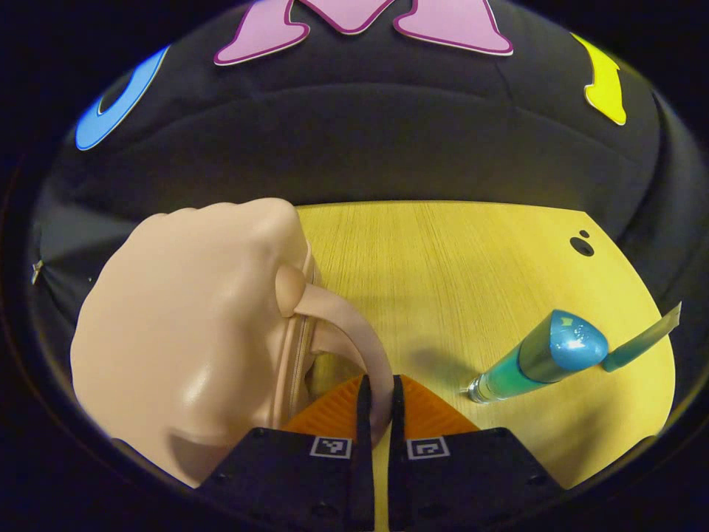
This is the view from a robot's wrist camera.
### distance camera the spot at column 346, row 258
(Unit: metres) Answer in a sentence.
The camera is separated from the spot at column 346, row 258 by 0.325 metres.

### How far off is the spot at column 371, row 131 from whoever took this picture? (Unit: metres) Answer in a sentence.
The spot at column 371, row 131 lies at roughly 0.271 metres from the camera.

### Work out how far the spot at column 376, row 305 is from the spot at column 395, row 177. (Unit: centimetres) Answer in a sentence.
The distance of the spot at column 376, row 305 from the spot at column 395, row 177 is about 22.4 centimetres.

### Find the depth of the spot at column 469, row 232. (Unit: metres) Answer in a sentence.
The spot at column 469, row 232 sits 0.331 metres from the camera.

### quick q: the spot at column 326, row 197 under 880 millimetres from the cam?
Yes.

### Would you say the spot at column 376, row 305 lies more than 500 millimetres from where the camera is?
No.

